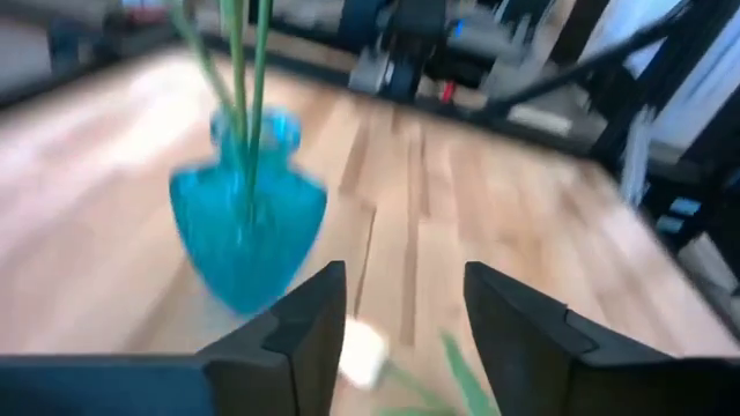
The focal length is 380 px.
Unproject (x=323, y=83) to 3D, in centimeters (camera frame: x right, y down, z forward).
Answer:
(-8.0, -20.4, 59.6)

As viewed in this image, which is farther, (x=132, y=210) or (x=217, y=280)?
(x=132, y=210)

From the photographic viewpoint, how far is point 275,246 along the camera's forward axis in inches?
8.00

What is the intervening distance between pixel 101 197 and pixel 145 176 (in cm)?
4.1

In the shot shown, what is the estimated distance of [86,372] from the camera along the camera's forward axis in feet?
0.113

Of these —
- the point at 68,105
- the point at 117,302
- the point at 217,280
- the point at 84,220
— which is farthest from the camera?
the point at 68,105

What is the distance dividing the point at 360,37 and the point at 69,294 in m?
0.826

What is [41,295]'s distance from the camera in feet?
0.734

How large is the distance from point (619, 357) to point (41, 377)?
7.2cm

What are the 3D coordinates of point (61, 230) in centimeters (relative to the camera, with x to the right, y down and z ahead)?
(-22.2, 1.4, 26.4)

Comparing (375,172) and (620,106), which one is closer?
(375,172)

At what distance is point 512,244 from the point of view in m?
0.388

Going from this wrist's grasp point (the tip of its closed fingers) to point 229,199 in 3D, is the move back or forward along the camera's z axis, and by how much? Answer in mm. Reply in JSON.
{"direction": "forward", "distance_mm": 77}

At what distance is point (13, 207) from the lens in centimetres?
26.8

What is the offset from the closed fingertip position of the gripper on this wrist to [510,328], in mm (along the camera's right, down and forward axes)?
(19, 6, -31)

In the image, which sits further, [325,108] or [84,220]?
[325,108]

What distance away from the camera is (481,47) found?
0.853 meters

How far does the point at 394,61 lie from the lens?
57.8 cm

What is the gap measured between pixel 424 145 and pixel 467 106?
0.148 meters

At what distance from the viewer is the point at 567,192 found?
519mm

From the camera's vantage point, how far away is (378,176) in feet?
1.403

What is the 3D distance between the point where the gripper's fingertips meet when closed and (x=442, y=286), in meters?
0.216

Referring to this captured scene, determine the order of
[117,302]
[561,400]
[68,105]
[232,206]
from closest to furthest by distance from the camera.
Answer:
[561,400], [232,206], [117,302], [68,105]

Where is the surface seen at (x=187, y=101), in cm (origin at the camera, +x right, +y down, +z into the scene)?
(-22.5, -13.4, 45.1)

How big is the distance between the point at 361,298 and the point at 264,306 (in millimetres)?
75

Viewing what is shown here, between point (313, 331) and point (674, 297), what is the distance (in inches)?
18.10

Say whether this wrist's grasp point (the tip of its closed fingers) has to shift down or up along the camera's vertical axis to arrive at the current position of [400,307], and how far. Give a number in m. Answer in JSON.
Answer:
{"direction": "down", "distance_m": 0.055}
